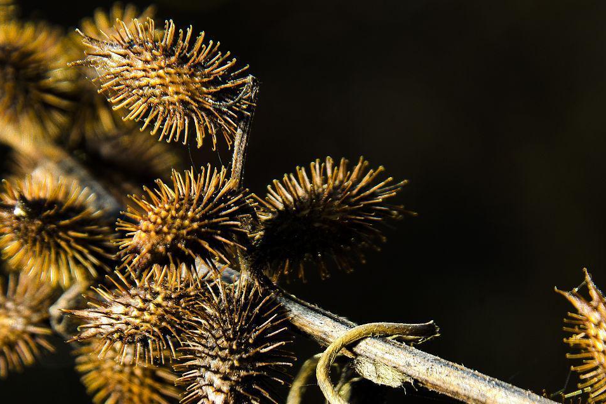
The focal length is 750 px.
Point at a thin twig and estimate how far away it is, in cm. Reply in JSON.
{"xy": [244, 133], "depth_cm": 10.5}
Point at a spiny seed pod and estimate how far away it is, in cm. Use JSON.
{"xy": [169, 80], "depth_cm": 9.8}
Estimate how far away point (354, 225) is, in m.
0.109
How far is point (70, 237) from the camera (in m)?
0.114
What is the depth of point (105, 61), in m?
0.102
